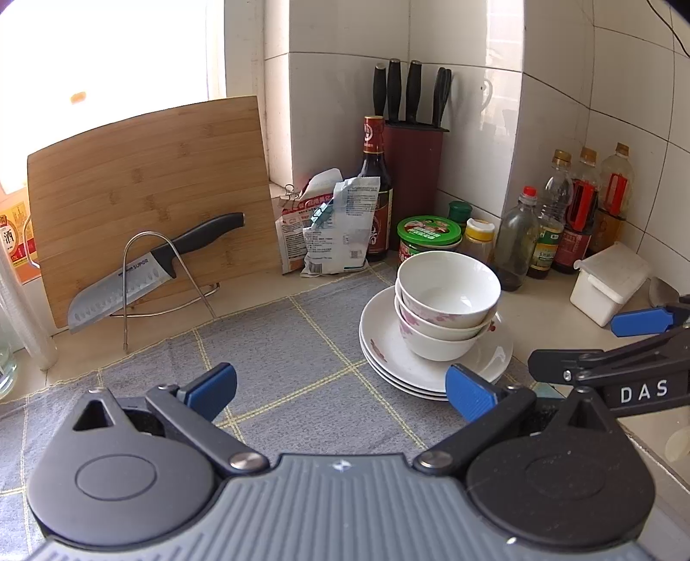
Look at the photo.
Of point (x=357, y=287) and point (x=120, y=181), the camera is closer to point (x=120, y=181).
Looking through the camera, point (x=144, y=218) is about 35.1 centimeters away.
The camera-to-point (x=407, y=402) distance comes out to 32.2 centimeters.
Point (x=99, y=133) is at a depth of 29.5 centimeters.
